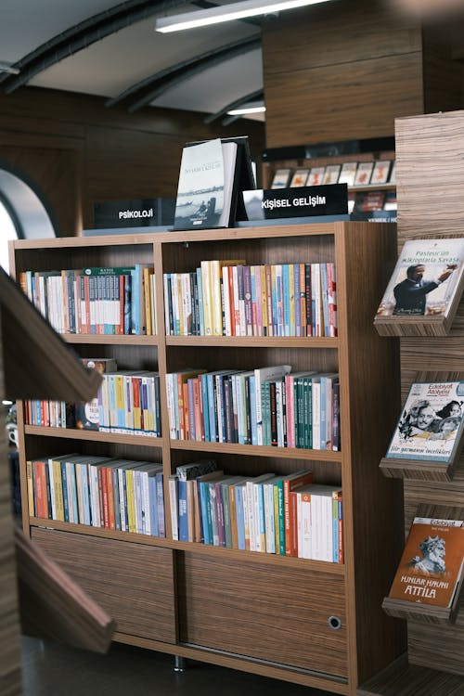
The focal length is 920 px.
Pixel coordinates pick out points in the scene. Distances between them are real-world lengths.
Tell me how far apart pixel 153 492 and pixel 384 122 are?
428 cm

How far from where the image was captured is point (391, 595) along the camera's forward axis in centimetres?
307

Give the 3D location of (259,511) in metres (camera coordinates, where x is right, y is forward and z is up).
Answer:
(0.11, 3.54, -0.63)

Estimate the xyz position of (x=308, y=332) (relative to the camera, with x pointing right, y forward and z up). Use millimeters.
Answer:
(283, 3391, 57)

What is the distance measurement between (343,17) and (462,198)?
4674 millimetres

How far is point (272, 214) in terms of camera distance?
11.7 ft

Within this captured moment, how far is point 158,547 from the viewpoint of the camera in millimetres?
3836

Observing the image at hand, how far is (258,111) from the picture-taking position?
1097 cm

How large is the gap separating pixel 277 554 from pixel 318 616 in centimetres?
27

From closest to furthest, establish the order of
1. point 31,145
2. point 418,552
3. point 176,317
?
point 418,552
point 176,317
point 31,145

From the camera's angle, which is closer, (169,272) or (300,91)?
(169,272)

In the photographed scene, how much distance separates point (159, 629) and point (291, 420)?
1.14 meters

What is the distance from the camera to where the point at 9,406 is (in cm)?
678

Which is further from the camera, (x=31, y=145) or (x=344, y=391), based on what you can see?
(x=31, y=145)

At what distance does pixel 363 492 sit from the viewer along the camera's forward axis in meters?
3.34

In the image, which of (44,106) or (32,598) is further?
(44,106)

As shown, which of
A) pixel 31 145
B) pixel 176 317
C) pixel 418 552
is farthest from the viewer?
pixel 31 145

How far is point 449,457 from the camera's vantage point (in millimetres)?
2912

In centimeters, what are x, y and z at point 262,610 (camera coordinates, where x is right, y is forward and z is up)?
(12, 357, -102)

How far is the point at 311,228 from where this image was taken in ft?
10.8

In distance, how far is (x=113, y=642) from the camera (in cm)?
419

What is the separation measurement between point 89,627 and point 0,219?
8641mm

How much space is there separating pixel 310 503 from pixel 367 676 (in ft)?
2.19
